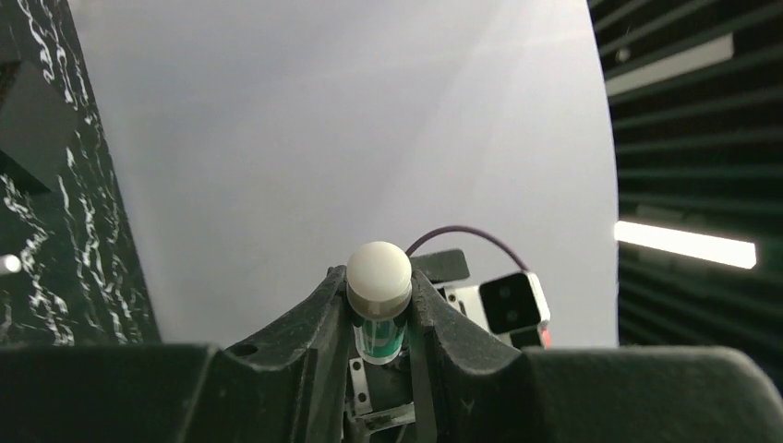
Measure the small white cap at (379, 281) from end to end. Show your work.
True span ~ 2.0 cm
Edge pixels: (379, 241), (379, 316)
Apparent span = 316 - 241 = 75 px
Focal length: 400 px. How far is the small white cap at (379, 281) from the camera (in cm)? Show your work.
Depth = focal length * true span / apparent span = 400 * 2.0 / 75 = 10.7 cm
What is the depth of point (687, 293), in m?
2.303
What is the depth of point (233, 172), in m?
0.782
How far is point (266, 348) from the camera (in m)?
0.076
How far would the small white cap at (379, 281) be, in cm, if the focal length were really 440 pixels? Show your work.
Depth = focal length * true span / apparent span = 440 * 2.0 / 75 = 11.7 cm
